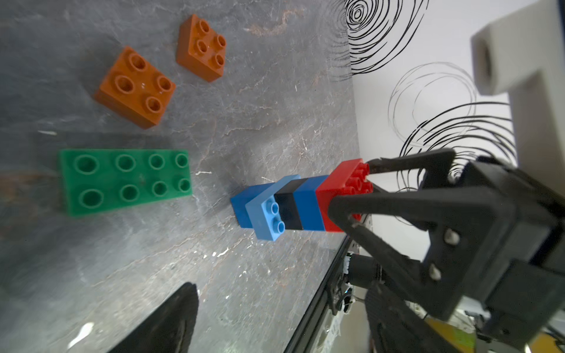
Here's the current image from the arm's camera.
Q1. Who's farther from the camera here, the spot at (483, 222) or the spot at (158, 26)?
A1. the spot at (158, 26)

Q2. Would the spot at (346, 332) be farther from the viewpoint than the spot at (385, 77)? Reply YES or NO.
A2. NO

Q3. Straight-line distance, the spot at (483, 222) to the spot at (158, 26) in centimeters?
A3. 22.5 centimeters

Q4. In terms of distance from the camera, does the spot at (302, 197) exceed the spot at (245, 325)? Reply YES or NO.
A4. NO

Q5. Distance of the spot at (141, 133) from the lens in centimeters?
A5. 13.7 centimeters

